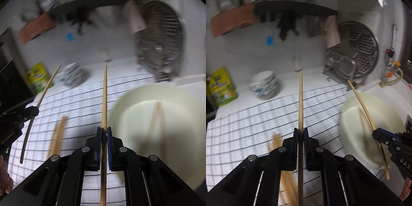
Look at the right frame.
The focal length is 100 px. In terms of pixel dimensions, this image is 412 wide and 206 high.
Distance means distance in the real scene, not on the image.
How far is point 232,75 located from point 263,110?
0.826ft

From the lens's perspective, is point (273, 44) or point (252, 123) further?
point (273, 44)

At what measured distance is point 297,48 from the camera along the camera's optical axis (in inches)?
17.31

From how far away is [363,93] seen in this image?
49.8 cm

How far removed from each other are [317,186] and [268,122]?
0.26 m

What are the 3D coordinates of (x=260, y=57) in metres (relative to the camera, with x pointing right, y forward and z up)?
(-0.223, 0.380, 0.218)

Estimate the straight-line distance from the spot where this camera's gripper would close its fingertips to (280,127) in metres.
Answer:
0.20

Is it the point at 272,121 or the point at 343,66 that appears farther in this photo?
the point at 343,66

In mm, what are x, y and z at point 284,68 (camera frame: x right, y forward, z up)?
(-127, 482, 186)

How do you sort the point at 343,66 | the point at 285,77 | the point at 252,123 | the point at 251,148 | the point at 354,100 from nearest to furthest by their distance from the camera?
the point at 251,148
the point at 252,123
the point at 354,100
the point at 343,66
the point at 285,77

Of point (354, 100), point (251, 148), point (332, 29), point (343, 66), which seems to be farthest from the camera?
point (343, 66)

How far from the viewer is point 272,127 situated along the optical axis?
0.30m

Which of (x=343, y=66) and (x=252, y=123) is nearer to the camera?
(x=252, y=123)

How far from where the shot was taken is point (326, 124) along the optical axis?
32.6cm

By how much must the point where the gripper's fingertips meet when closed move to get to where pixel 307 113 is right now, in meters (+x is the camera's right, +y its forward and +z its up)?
(0.007, 0.229, 0.000)

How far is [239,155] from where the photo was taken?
0.673 feet

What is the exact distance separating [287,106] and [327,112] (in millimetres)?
156

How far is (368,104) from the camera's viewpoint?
365 mm

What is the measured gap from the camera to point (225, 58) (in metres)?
0.28

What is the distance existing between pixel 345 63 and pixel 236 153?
0.60 meters

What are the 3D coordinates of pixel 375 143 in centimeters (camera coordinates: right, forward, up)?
(22.4, 24.7, -13.0)

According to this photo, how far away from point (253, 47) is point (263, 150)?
420 mm

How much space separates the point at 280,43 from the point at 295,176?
520 millimetres

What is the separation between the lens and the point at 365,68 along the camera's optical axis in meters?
0.37

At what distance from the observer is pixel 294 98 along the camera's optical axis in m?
0.39

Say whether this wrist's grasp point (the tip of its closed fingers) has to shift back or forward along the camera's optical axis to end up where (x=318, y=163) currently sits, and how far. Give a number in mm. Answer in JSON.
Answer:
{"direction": "back", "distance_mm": 62}

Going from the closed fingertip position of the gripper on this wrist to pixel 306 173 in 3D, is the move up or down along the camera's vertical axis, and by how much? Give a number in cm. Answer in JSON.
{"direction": "down", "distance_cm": 14.2}
